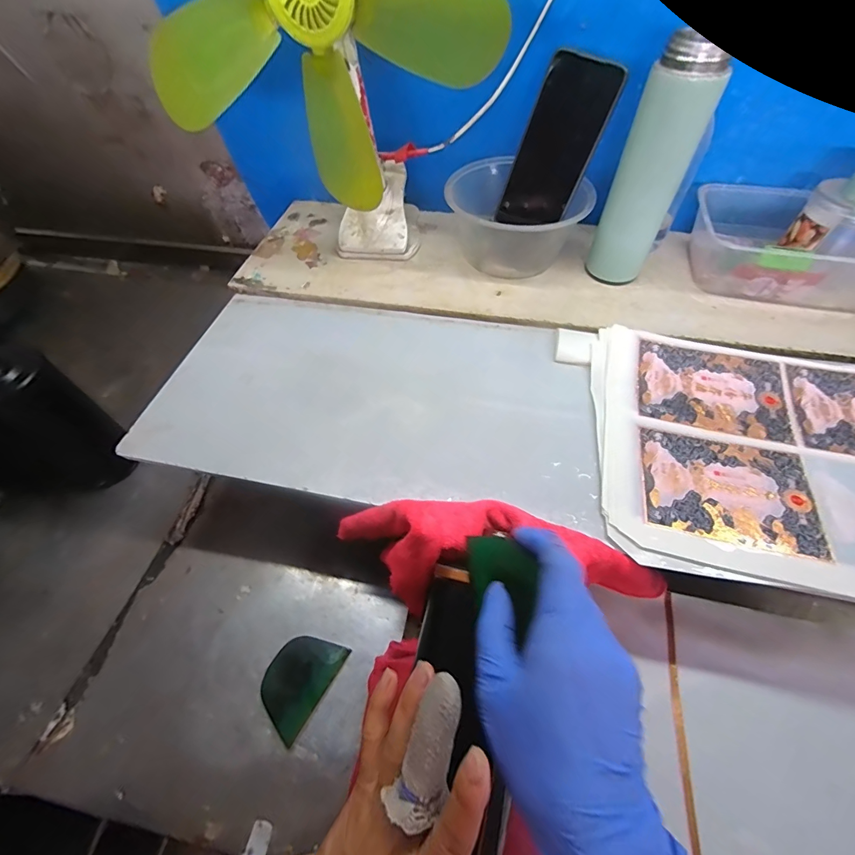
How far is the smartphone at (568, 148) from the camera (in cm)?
41.3
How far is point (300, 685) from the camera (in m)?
0.354
